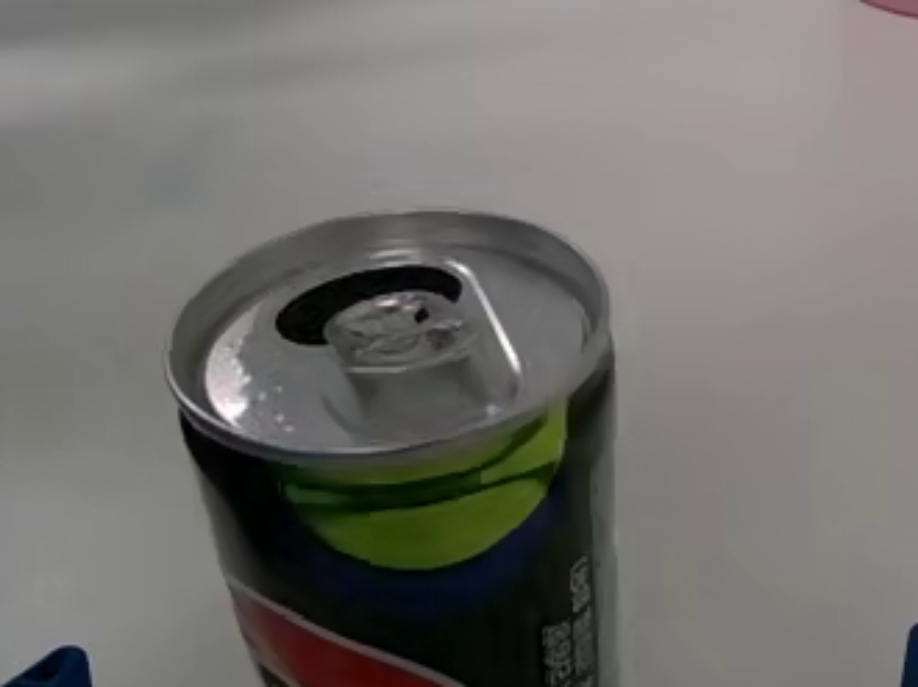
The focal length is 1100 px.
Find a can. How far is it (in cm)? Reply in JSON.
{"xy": [407, 574], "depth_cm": 11.8}
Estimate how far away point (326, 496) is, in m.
0.113
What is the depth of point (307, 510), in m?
0.114
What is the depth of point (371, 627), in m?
0.122
